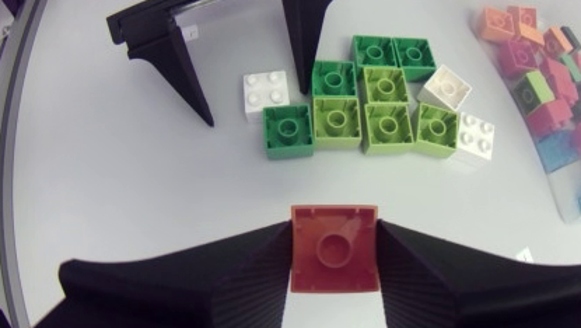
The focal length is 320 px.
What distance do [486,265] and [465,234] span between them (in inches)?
7.07

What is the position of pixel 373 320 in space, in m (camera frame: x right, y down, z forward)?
(0.051, 0.105, 0.189)

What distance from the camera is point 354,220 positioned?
0.104m

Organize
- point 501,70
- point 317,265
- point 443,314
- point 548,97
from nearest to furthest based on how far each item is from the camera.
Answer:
point 443,314
point 317,265
point 548,97
point 501,70

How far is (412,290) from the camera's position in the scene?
6.3 centimetres

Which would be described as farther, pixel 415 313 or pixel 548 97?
pixel 548 97

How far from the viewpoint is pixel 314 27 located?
197 millimetres

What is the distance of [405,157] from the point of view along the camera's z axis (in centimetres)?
22.4

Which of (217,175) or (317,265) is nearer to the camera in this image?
(317,265)

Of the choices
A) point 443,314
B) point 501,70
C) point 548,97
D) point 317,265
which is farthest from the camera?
point 501,70

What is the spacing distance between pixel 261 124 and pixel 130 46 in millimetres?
110

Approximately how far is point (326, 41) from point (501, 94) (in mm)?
169

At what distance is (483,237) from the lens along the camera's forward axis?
0.663 ft

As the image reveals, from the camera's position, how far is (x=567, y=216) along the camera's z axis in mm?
192

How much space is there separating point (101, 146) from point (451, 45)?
0.326 metres

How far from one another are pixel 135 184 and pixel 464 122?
9.94 inches

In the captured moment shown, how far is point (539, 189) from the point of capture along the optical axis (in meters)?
0.211

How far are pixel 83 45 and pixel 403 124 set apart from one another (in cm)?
32.5

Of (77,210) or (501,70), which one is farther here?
(501,70)

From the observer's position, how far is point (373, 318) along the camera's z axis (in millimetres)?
189

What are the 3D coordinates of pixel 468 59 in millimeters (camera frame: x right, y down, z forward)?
(164, -98, 253)

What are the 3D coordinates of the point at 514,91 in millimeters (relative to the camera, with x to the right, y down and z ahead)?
(202, -65, 233)

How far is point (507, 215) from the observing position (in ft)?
0.676
